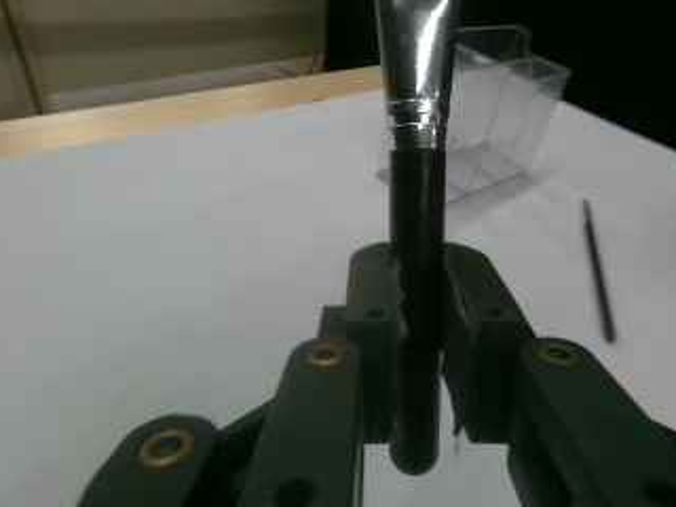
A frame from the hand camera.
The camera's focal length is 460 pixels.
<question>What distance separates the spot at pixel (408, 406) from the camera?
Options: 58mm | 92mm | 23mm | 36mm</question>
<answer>92mm</answer>
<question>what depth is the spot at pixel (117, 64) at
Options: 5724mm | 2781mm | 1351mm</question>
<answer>1351mm</answer>
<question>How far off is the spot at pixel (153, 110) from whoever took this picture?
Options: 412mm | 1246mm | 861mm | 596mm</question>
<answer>412mm</answer>
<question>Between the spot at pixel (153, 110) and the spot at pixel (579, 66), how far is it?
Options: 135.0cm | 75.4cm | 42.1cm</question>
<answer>75.4cm</answer>
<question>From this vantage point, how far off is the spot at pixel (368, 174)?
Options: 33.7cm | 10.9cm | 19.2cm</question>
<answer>33.7cm</answer>
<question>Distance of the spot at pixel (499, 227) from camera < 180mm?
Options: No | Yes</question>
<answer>No</answer>
